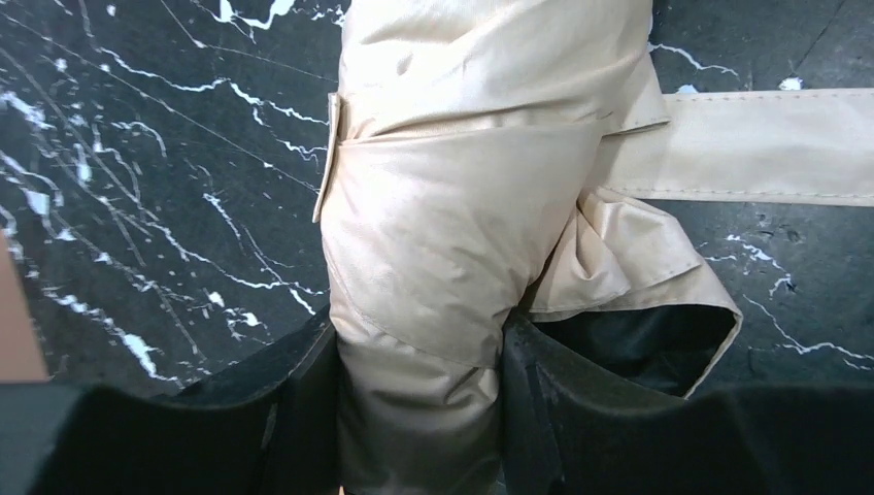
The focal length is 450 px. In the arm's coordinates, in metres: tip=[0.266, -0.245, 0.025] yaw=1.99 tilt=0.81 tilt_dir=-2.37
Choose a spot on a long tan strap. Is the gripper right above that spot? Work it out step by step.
Long tan strap: pixel (772, 146)
Where the gripper would land: (434, 296)
Gap right in the image ≈ 0.097 m
Gap up in the image ≈ 0.050 m
Image right, in the arm's axes = (cos(yaw), sin(yaw)) = (cos(1.99), sin(1.99)) = (-0.407, 0.913)
Image up, in the arm's axes = (-sin(yaw), cos(yaw)) = (-0.913, -0.407)
Move = gap right × image right + gap up × image up = 0.097 × (-0.407, 0.913) + 0.050 × (-0.913, -0.407) = (-0.085, 0.068) m
Target = tip + move = (0.266, -0.245) + (-0.085, 0.068) = (0.181, -0.177) m
Distance to move = √((-0.085)² + 0.068²) = 0.109 m
Lined up (within 0.02 m)? 0.109 ≥ 0.02, so no
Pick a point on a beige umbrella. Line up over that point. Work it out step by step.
Beige umbrella: pixel (505, 136)
Where the gripper would land: (434, 296)
Gap right in the image ≈ 0.035 m
Gap up in the image ≈ 0.048 m
Image right, in the arm's axes = (cos(yaw), sin(yaw)) = (cos(1.99), sin(1.99)) = (-0.407, 0.913)
Image up, in the arm's axes = (-sin(yaw), cos(yaw)) = (-0.913, -0.407)
Move = gap right × image right + gap up × image up = 0.035 × (-0.407, 0.913) + 0.048 × (-0.913, -0.407) = (-0.058, 0.012) m
Target = tip + move = (0.266, -0.245) + (-0.058, 0.012) = (0.208, -0.233) m
Distance to move = √((-0.058)² + 0.012²) = 0.059 m
Already lined up (within 0.02 m)? 0.059 ≥ 0.02, so no
